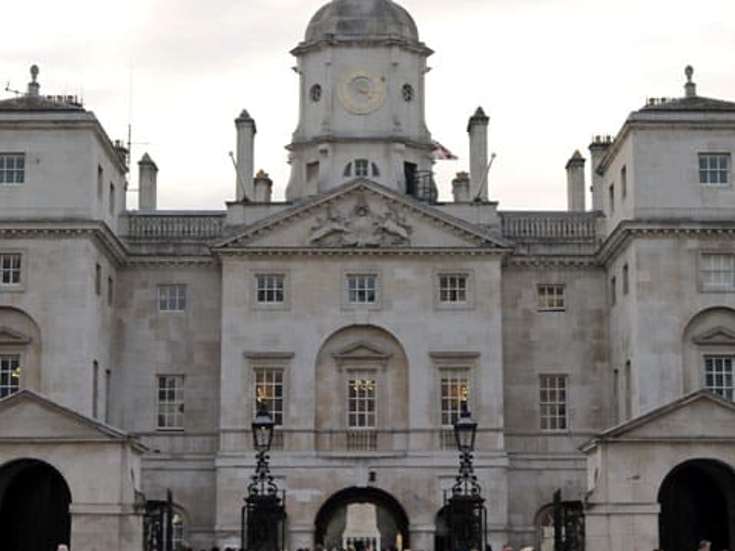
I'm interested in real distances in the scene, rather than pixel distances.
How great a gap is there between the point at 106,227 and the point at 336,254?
7.95 meters

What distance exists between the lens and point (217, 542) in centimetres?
5721

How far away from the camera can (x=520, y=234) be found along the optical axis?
62911mm

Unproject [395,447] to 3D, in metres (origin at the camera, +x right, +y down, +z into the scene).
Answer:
(0.94, 5.85, 58.91)

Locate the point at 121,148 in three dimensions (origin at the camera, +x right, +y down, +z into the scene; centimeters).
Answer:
(-933, -484, 6578)

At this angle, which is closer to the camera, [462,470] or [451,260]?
[462,470]

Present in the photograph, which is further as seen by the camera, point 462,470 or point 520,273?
point 520,273

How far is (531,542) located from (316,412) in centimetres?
865

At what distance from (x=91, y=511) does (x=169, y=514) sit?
4.13 m

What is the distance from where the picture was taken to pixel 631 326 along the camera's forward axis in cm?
5730

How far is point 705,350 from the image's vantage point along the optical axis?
56.9m

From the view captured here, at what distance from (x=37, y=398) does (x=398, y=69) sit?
35.6 m

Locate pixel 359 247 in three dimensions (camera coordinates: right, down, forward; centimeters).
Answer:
(-27, -96, 5994)

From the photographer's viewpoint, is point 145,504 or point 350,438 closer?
point 145,504

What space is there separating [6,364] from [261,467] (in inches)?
775

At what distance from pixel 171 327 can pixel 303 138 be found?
34.4 feet

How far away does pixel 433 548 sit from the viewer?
5818 cm

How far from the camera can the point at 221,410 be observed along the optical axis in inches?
2328

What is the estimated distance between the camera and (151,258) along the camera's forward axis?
62.1 metres

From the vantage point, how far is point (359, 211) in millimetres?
60292

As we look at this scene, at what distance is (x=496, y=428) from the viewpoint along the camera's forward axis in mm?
58757
